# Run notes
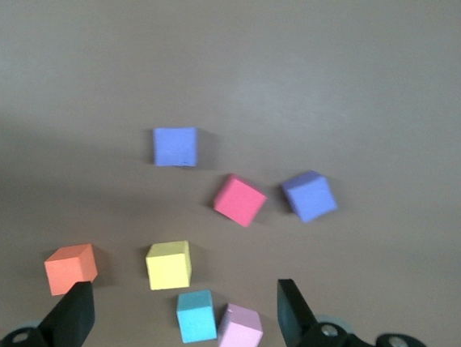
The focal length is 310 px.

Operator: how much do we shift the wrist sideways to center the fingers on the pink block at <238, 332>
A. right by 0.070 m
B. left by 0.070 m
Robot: A.
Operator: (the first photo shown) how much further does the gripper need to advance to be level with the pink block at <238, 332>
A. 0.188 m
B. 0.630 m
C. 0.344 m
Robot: C.
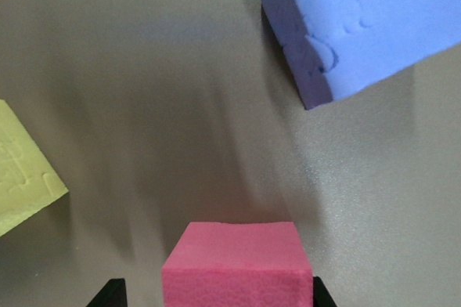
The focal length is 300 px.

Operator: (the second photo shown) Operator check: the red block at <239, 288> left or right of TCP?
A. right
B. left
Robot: A.
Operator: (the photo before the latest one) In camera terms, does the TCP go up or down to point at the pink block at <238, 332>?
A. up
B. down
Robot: B.
